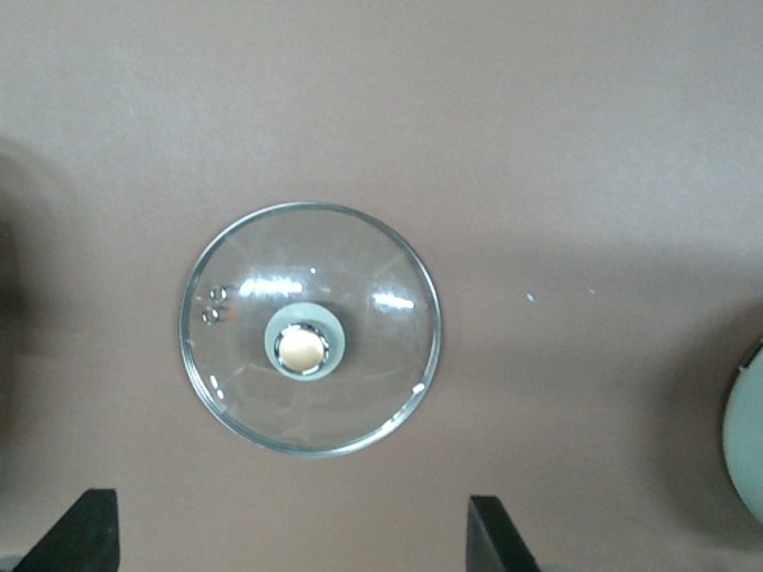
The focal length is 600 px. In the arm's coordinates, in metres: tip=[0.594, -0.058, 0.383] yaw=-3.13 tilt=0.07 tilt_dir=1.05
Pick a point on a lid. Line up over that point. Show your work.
Lid: at (311, 319)
Spot straight below the gripper: (334, 313)
Error right in the picture ≈ -0.019 m
Error up in the picture ≈ -0.003 m
Picture right, in the arm's axes = (cos(yaw), sin(yaw)) = (cos(-3.13), sin(-3.13)) = (-1.000, -0.012)
Picture up, in the arm's axes = (-sin(yaw), cos(yaw)) = (0.012, -1.000)
Move = error right * picture right + error up * picture up = -0.019 * (-1.000, -0.012) + (-0.003) * (0.012, -1.000) = (0.019, 0.003) m
Goal = tip + move = (0.594, -0.058) + (0.019, 0.003) = (0.613, -0.055) m
Distance to move = sqrt(0.019^2 + 0.003^2) = 0.019 m
Lined up before moving (within 0.02 m)? 0.019 < 0.02, so yes
